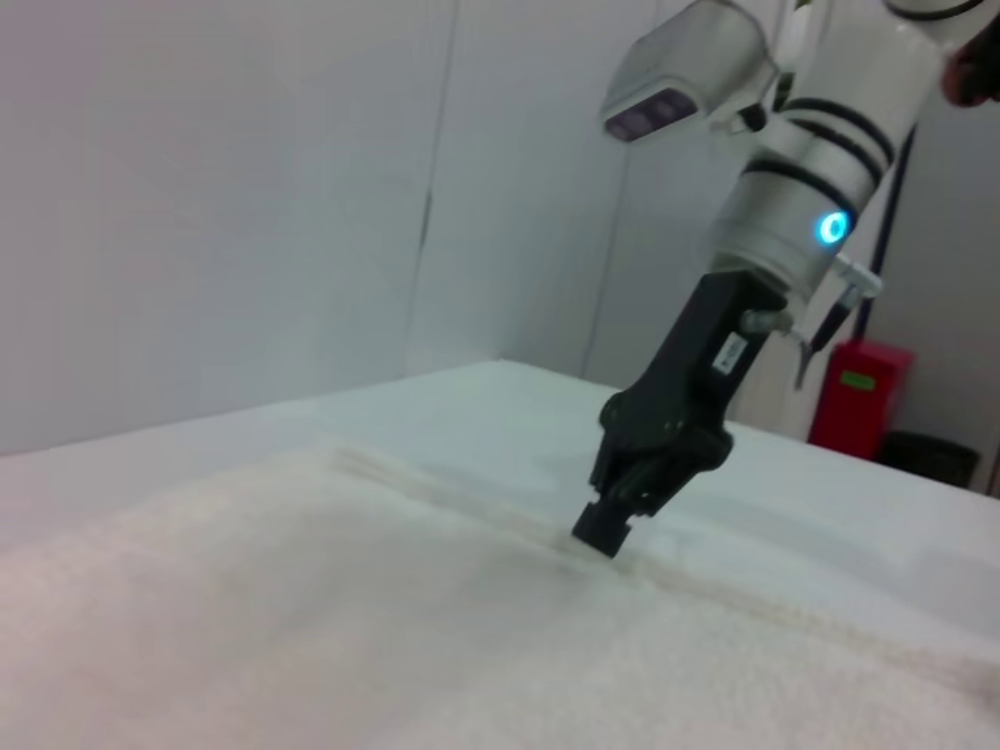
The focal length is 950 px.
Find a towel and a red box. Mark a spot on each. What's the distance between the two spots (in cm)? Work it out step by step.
Towel: at (317, 597), depth ≈ 40.2 cm
Red box: at (866, 374), depth ≈ 256.8 cm
Offset in the image plane ≈ 108.7 cm
Depth offset = 256.8 - 40.2 = 216.6 cm
Straight-line distance = √(offset in the image plane² + depth offset²) = √(108.7² + 216.6²) = 242.3 cm
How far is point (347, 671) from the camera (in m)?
0.353
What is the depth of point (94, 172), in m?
0.492
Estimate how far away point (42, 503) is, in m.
0.453
